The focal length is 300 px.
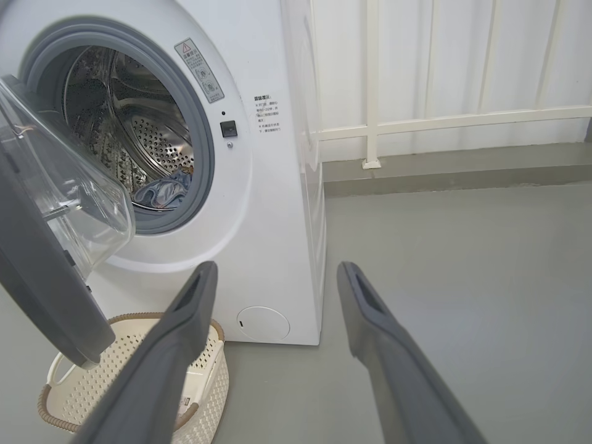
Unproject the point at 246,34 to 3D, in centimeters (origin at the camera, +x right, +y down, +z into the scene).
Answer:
(-5.5, -20.6, 32.5)

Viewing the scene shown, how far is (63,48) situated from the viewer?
36.0 centimetres

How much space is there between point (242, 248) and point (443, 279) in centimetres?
50.3

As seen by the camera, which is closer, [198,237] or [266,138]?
[266,138]

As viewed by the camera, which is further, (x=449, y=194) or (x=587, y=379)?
(x=449, y=194)

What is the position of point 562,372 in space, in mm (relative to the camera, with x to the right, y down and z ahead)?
(425, 242, 506)

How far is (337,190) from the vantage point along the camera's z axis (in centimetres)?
114.4

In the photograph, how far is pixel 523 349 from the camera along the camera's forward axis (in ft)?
1.81

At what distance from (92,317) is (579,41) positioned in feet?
4.63

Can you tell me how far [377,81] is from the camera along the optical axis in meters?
1.02

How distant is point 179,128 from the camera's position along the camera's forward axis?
0.68 meters

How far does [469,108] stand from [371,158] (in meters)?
0.36

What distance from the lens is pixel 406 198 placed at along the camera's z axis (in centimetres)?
110.1

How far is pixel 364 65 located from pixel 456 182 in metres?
0.52

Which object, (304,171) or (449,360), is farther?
(449,360)

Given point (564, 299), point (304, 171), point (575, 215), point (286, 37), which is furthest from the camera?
point (575, 215)

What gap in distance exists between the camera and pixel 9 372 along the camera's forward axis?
0.61 meters

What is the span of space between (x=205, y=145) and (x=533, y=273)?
0.75m

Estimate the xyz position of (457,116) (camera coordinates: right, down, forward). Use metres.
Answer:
(0.541, -0.356, 1.063)

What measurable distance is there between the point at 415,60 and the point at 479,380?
0.94 meters

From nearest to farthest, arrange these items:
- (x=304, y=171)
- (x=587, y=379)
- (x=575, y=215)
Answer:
(x=304, y=171) → (x=587, y=379) → (x=575, y=215)

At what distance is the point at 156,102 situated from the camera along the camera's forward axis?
66.2cm

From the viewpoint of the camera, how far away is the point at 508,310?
2.065 feet
